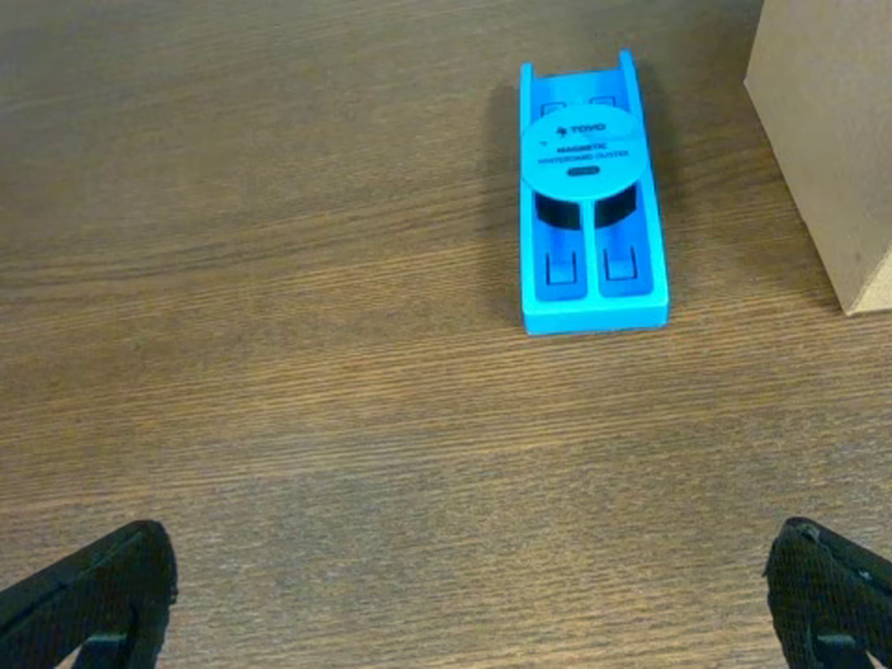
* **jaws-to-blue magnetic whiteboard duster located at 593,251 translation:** 4.3 centimeters right / 0.2 centimeters up / 14.3 centimeters forward.
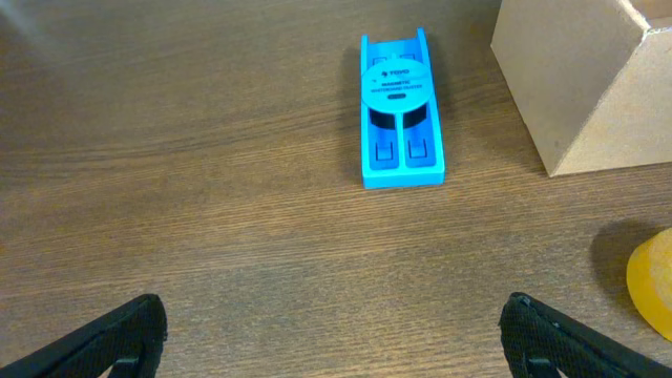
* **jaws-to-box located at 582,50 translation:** 12.0 centimeters right / 6.1 centimeters up / 10.7 centimeters forward.
